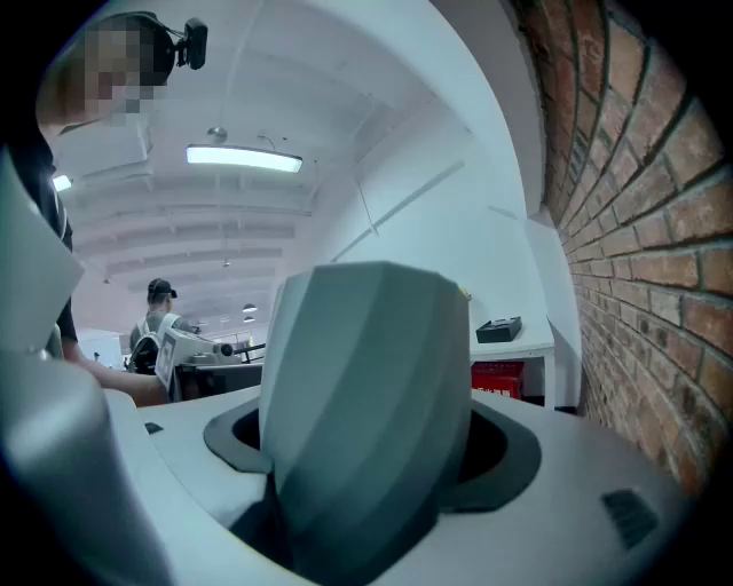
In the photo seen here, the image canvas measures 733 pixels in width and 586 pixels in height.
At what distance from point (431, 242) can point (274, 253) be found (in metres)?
4.266

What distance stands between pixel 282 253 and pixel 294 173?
2.888 m

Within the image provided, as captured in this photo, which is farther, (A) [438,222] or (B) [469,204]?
(A) [438,222]

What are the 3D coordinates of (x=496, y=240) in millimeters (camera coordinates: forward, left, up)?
(1080, -958, 394)

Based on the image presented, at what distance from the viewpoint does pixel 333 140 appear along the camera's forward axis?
1.627 m

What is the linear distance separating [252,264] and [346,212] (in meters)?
3.618

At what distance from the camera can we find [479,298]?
1262 mm

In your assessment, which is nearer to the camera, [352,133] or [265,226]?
[352,133]

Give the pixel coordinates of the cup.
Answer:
(367, 402)

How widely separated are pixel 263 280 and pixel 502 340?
229.95 inches

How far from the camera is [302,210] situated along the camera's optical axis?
2887mm

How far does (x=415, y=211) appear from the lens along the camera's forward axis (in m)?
1.556

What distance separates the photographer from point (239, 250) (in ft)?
11.921

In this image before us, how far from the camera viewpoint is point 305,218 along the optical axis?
332.6 cm

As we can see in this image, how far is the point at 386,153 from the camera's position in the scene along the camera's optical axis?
1.578m

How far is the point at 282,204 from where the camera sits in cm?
257.1

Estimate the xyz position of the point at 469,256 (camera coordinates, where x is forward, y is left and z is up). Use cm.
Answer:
(126.9, -82.4, 30.0)

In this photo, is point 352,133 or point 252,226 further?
point 252,226
